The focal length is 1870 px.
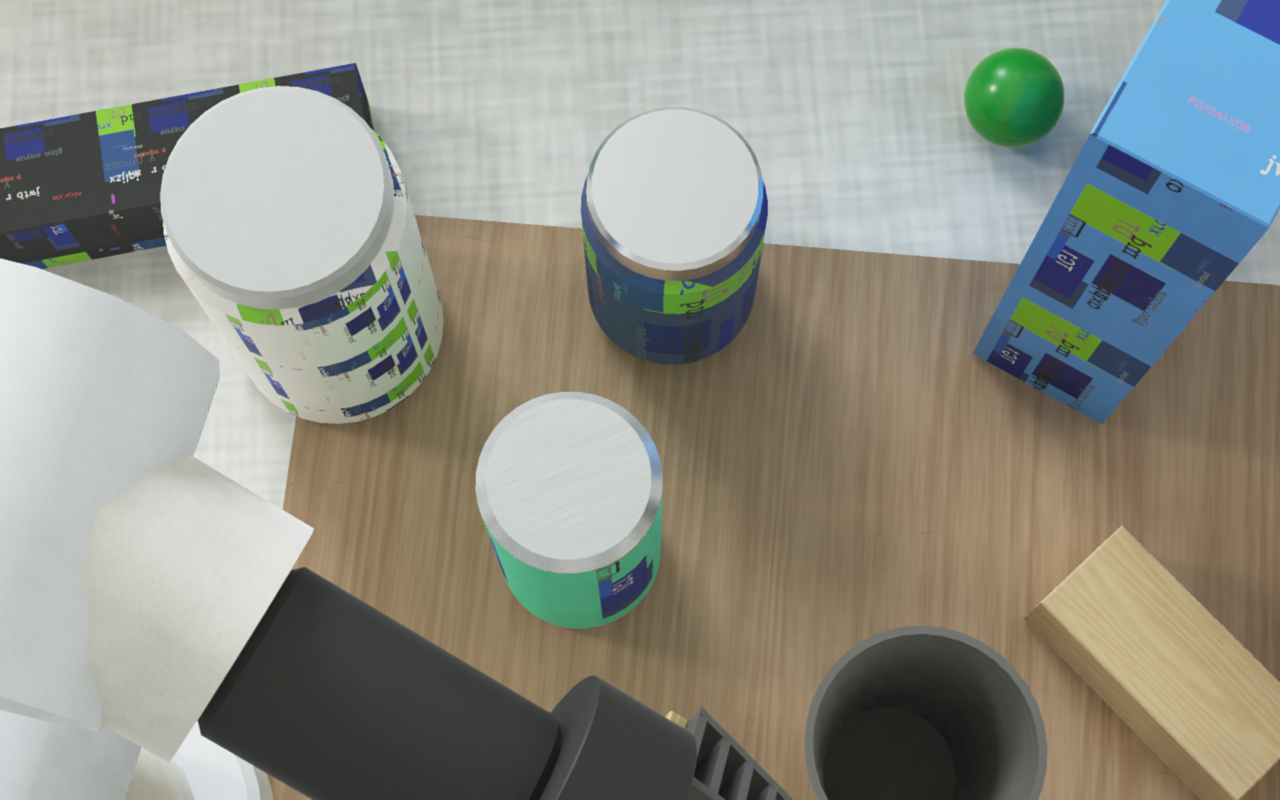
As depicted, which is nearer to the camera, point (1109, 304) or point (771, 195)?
point (1109, 304)

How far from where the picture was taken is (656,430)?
2.579 feet

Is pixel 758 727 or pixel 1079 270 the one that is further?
pixel 758 727

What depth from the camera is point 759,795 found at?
507 millimetres

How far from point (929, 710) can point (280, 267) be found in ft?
1.000

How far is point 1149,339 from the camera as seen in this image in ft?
2.258

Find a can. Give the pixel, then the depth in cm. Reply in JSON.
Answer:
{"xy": [573, 507], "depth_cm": 65.1}

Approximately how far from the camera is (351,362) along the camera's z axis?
713mm

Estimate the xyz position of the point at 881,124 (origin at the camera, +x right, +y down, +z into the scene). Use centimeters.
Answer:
(10.7, -12.2, 82.6)

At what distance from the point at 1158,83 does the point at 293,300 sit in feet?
0.973

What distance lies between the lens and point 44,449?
1.362 feet

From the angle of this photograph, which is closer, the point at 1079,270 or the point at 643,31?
the point at 1079,270

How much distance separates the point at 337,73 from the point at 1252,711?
0.450 meters

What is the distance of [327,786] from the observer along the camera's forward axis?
0.444m

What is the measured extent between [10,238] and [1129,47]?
1.615 feet

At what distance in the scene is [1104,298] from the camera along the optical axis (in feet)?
2.227

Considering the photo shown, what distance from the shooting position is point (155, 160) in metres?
0.776

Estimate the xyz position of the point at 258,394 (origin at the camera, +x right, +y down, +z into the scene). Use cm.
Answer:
(-16.2, -0.2, 79.2)
